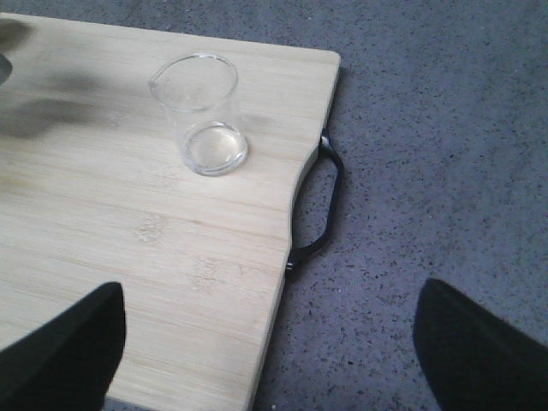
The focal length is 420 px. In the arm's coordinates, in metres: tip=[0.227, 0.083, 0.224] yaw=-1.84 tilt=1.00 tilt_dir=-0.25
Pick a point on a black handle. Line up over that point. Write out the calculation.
Black handle: pixel (300, 254)
Spot straight below the gripper: (289, 397)
Gap right in the image ≈ 0.009 m
Gap up in the image ≈ 0.071 m
Image right, in the arm's axes = (cos(yaw), sin(yaw)) = (cos(-1.84), sin(-1.84)) = (-0.266, -0.964)
Image up, in the arm's axes = (-sin(yaw), cos(yaw)) = (0.964, -0.266)
Move = gap right · image right + gap up · image up = 0.009 · (-0.266, -0.964) + 0.071 · (0.964, -0.266) = (0.066, -0.028) m
New position = tip + move = (0.227, 0.083) + (0.066, -0.028) = (0.293, 0.055) m
Distance to move = √(0.066² + (-0.028)²) = 0.072 m
Lined up already (within 0.02 m)? 0.072 ≥ 0.02, so no
